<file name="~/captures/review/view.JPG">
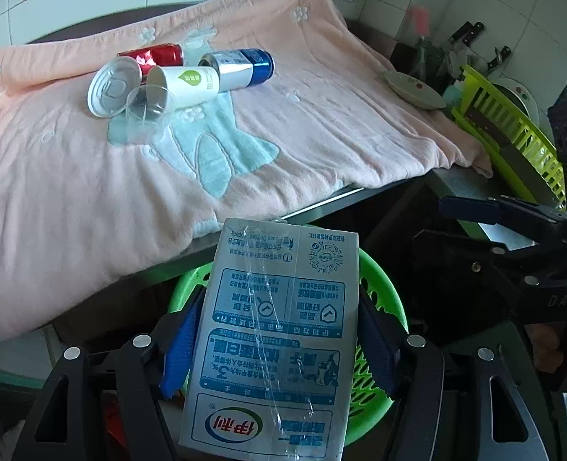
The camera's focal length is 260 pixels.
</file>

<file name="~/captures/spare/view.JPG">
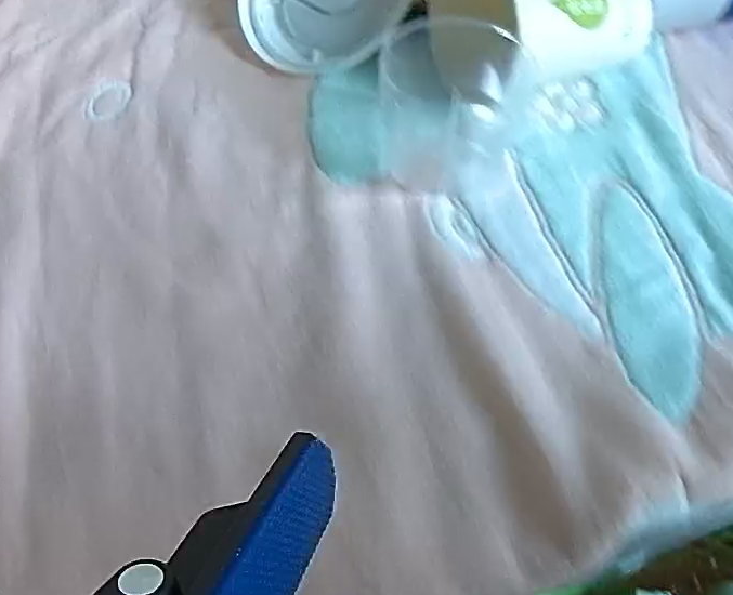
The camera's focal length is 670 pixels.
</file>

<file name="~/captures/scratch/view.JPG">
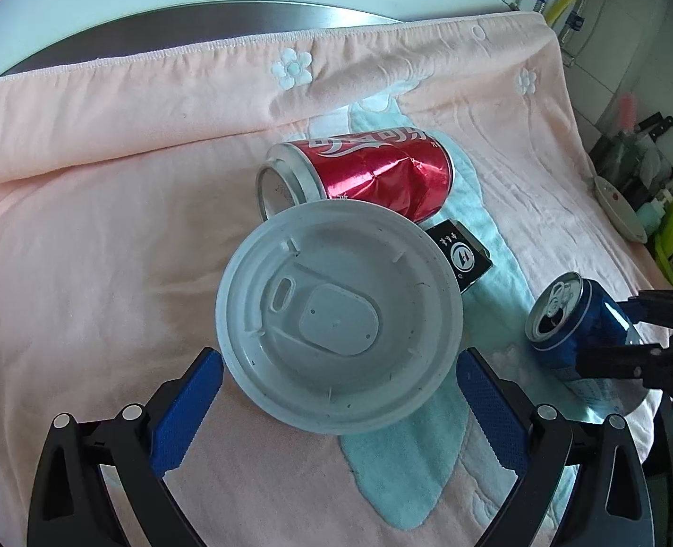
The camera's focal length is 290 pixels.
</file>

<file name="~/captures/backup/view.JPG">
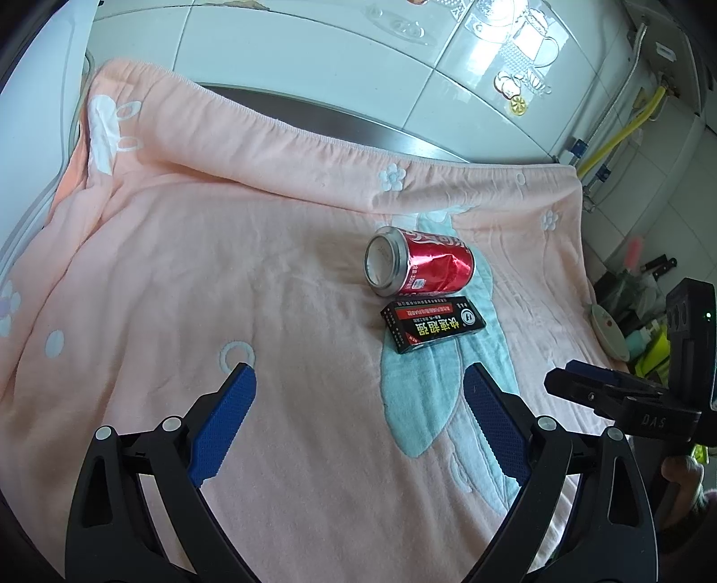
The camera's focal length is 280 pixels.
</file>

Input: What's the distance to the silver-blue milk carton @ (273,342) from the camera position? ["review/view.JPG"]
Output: Maybe 0.091 m.
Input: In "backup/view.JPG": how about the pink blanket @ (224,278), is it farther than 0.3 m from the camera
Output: No
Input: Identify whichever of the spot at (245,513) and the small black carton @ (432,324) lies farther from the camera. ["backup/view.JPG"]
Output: I think the small black carton @ (432,324).
